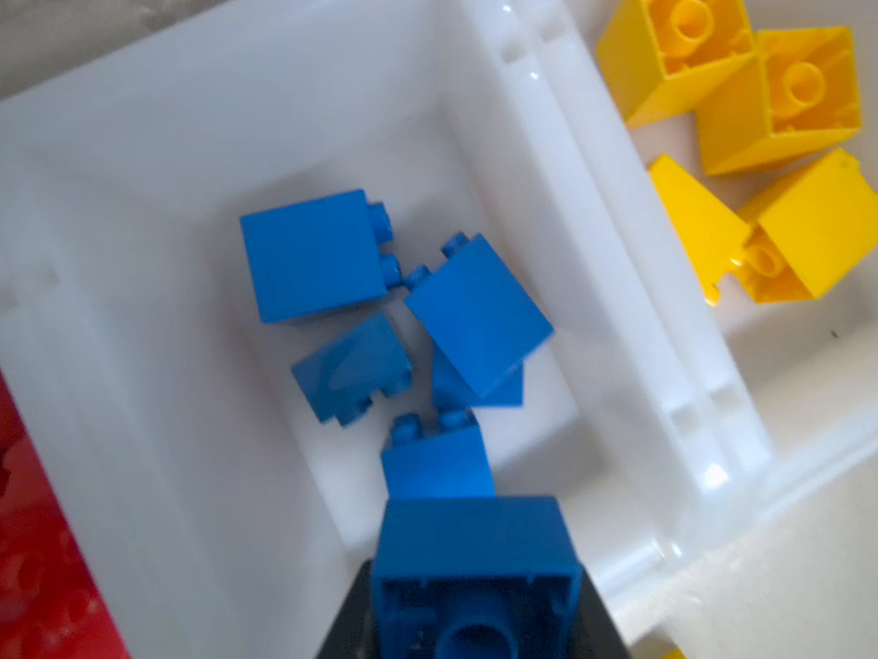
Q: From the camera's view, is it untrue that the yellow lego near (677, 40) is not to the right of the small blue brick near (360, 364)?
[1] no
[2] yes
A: [2]
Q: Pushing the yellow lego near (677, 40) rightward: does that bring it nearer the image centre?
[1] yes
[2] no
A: [2]
